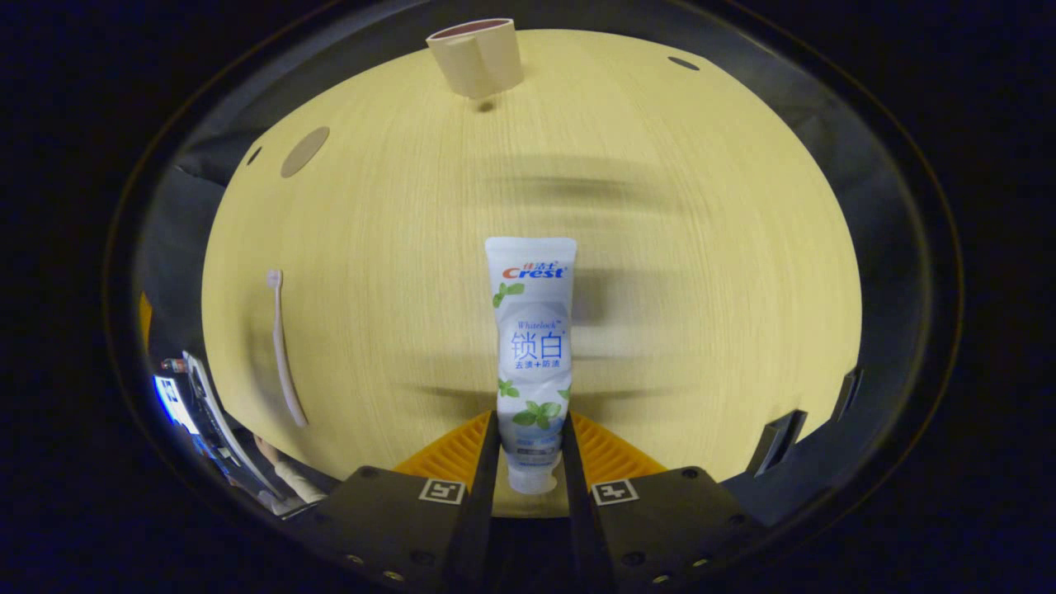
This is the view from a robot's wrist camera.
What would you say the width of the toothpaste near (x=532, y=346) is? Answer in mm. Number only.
32
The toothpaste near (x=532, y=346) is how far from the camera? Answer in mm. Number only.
116
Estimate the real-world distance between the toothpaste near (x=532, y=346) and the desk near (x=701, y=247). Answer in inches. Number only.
4.8
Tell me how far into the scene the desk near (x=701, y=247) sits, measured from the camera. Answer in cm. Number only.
13.4
